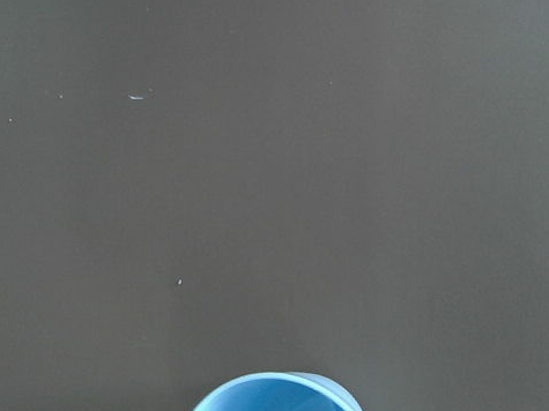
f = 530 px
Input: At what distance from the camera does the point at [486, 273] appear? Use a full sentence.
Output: The point at [486, 273] appears at a camera distance of 25.9 centimeters.
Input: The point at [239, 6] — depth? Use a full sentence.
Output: The estimated depth of the point at [239, 6] from the camera is 30.8 centimeters.
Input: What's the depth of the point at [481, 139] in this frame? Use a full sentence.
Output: The point at [481, 139] appears at a camera distance of 26.9 centimeters.
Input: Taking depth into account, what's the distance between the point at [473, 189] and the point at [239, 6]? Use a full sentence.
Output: As the crow flies, the point at [473, 189] to the point at [239, 6] is 16.5 centimeters.
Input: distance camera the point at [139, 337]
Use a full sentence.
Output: Seen from the camera, the point at [139, 337] lies at a depth of 28.7 centimeters.
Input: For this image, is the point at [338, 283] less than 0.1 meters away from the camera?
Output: Nope.
